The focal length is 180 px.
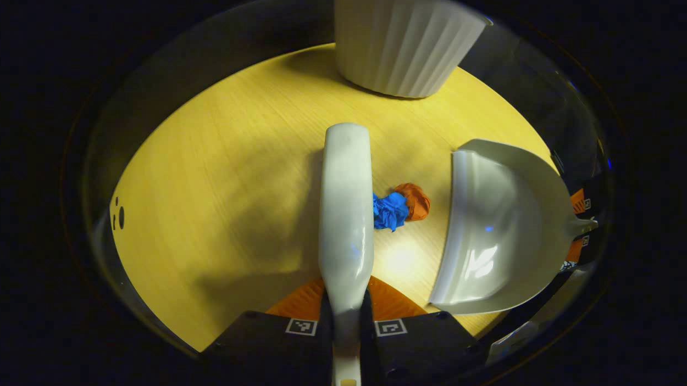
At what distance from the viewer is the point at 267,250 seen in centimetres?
14.8

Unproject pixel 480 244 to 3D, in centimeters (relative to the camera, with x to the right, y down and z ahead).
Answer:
(15.9, 6.7, 15.1)

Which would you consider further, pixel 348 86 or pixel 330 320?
pixel 348 86

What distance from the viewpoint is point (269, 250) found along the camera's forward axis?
14.8 centimetres

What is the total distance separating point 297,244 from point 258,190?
0.071m

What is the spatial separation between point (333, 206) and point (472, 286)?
0.203m

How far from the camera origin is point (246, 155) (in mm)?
167

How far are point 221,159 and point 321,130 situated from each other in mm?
121

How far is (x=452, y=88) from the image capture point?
0.228m

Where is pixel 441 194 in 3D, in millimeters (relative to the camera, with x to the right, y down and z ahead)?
(106, 2, 170)

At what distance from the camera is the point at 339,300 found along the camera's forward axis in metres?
0.087

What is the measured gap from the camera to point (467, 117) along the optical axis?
0.679 feet

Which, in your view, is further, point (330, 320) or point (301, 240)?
point (301, 240)

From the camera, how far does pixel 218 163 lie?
161mm

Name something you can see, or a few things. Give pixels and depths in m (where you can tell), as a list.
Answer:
- crumpled blue paper ball (390, 211): 0.144 m
- dustpan (498, 231)
- crumpled orange paper ball (414, 200): 0.148 m
- white ribbed plastic garbage bin (402, 42)

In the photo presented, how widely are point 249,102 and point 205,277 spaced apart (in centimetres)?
25.8

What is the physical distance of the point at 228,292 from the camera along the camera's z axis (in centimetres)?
13.1

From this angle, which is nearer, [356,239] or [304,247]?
[356,239]
